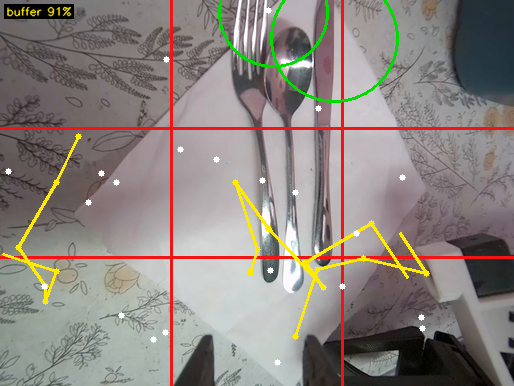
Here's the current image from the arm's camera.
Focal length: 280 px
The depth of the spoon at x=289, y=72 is 16.6cm.
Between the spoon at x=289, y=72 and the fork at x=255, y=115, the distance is 3.1cm.
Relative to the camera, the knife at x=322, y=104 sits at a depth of 19.1cm.
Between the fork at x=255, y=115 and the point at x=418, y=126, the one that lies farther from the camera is the point at x=418, y=126.
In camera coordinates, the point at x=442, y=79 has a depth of 24.6cm.
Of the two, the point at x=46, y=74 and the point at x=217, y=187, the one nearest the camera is the point at x=46, y=74.
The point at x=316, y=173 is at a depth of 20.0cm.
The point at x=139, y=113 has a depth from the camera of 14.8cm.
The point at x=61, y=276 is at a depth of 14.5cm.
